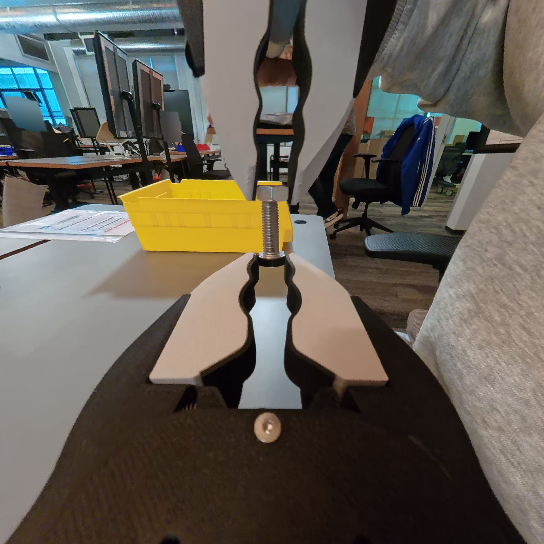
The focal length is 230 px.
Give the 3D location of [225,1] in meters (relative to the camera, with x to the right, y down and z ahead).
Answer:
(-0.018, -0.107, 0.090)

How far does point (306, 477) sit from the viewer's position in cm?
4.3

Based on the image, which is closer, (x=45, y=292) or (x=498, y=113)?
(x=498, y=113)

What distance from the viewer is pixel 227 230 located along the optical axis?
1.339ft

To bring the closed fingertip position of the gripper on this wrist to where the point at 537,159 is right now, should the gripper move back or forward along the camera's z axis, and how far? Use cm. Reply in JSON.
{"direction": "forward", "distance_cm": 2.3}

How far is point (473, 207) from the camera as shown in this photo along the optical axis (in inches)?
101.10

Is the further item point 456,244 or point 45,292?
point 456,244

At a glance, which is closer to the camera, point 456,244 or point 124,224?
point 456,244

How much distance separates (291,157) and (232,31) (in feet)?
0.177

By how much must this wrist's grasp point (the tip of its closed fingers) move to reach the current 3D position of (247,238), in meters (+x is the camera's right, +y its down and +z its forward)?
(-0.044, -0.052, 0.275)

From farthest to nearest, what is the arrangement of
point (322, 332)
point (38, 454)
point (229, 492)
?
point (38, 454) > point (322, 332) > point (229, 492)

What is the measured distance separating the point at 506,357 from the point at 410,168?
2.294 meters

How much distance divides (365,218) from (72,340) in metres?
2.692

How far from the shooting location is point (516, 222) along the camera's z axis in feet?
0.553

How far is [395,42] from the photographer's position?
0.202 m

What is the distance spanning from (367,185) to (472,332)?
2412mm

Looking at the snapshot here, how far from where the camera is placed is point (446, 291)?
0.623ft

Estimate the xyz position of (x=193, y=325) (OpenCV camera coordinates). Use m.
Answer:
(-0.028, 0.019, 0.080)

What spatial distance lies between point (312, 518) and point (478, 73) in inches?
14.60

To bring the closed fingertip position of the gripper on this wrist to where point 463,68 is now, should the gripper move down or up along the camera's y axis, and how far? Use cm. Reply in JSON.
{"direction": "up", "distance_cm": 19.8}

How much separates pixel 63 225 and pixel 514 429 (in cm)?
81.4

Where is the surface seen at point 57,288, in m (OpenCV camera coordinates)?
(-0.310, 0.023, 0.330)

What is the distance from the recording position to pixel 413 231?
9.307 ft

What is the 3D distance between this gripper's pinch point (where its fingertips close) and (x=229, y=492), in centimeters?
11.4

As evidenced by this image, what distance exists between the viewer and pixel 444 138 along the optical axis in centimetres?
318.7

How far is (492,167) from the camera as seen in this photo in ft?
7.676

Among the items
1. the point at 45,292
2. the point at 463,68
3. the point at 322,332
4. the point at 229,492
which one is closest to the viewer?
the point at 229,492
